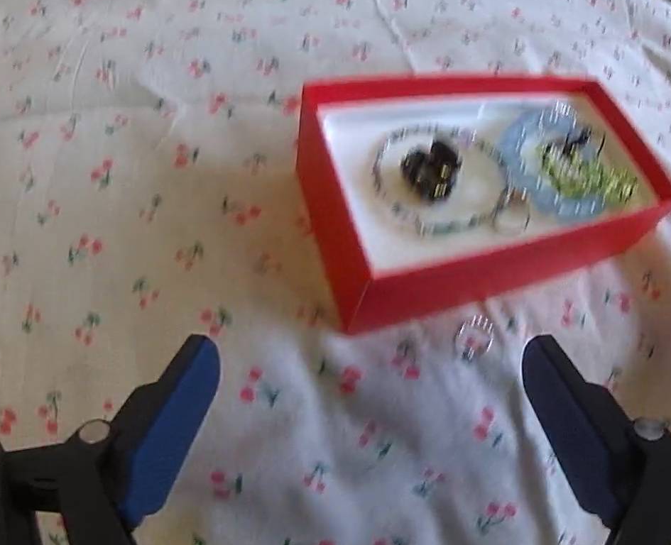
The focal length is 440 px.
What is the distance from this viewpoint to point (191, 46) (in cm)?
22.2

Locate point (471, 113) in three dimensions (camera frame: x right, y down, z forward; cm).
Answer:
(6.6, -7.8, 19.7)

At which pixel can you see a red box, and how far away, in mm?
(500, 270), 161 mm

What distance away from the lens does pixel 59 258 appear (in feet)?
0.57

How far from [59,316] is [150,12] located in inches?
8.58

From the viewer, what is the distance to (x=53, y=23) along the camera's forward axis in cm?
23.8

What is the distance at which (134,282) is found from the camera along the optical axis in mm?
173

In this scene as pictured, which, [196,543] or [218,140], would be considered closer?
[196,543]

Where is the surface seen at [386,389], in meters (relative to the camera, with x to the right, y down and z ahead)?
(0.020, 0.048, 0.173)

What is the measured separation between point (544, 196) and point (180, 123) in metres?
0.18

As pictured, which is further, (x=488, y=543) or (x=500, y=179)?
(x=500, y=179)

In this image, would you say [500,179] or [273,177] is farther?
[273,177]

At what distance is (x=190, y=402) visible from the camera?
3.86 inches

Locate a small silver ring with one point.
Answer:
(473, 338)

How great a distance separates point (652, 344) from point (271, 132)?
0.24 m

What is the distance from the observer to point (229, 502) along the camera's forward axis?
0.14 m

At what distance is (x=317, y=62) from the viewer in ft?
0.77

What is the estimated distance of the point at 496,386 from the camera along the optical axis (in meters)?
0.18

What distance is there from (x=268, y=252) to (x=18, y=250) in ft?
0.42
